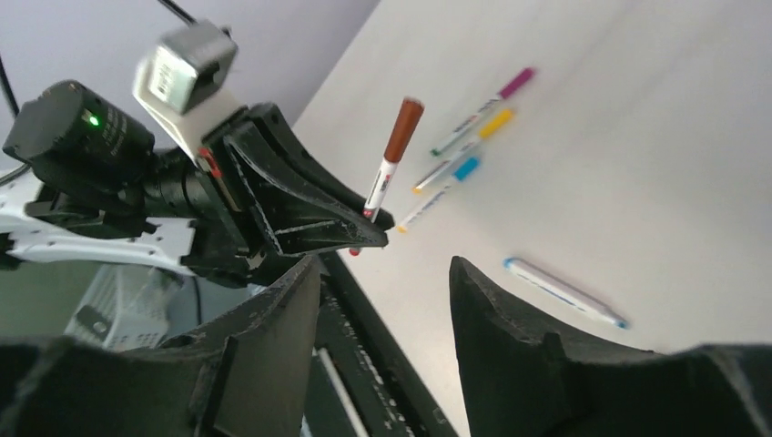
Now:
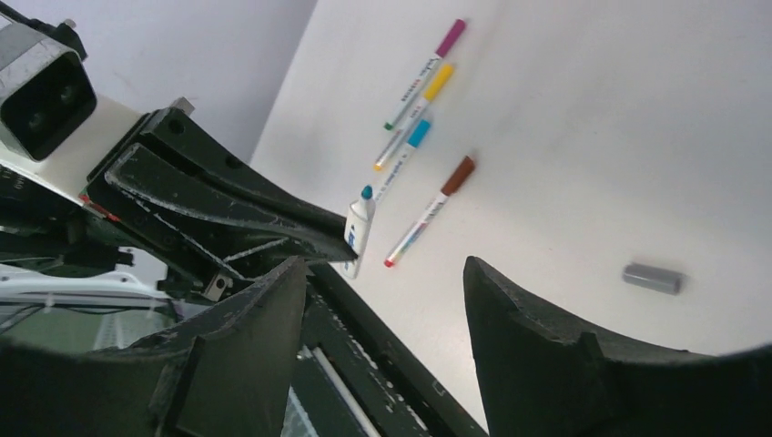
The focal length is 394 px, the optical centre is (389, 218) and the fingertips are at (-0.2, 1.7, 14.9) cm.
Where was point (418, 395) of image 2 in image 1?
[416, 417]
